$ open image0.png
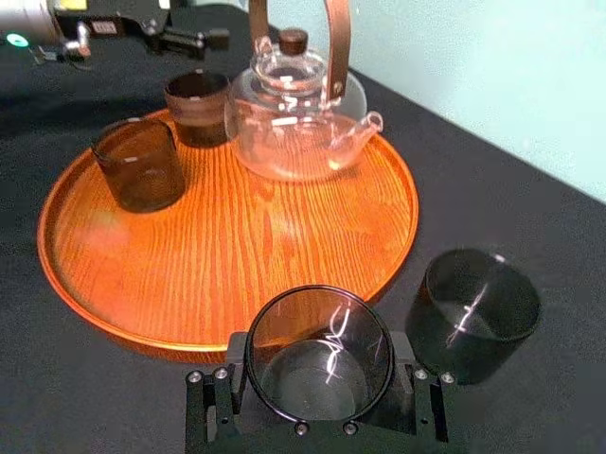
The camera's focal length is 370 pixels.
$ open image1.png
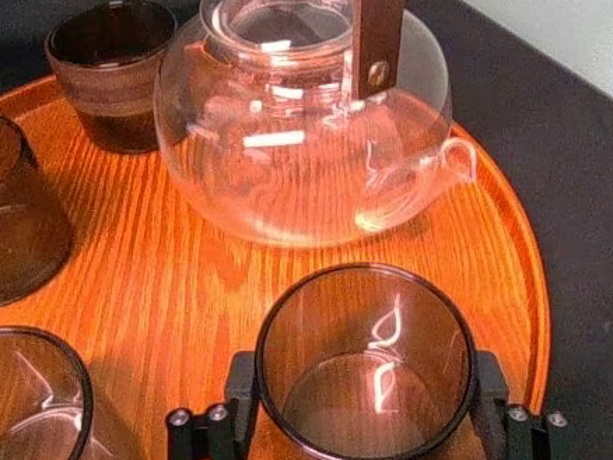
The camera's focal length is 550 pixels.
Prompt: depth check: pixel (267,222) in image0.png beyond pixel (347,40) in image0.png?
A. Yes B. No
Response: A

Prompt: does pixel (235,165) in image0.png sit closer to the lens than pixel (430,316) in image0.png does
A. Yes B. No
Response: B

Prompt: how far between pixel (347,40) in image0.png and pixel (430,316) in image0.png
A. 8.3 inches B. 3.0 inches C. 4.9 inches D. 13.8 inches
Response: A

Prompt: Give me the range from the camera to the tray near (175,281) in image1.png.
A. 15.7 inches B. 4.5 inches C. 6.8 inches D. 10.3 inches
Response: D

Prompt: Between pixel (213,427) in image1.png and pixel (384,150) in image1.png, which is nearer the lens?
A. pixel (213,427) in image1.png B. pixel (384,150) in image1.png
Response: A

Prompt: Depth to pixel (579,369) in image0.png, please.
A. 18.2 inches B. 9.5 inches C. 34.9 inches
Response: B

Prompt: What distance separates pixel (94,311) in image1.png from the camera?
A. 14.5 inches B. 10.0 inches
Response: B

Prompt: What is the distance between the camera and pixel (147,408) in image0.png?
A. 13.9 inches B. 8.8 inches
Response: B

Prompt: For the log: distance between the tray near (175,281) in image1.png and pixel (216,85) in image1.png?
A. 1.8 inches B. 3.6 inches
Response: B

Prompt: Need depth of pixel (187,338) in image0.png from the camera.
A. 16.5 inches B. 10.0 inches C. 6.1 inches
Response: B

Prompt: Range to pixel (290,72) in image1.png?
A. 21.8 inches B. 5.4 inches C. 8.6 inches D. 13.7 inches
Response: C

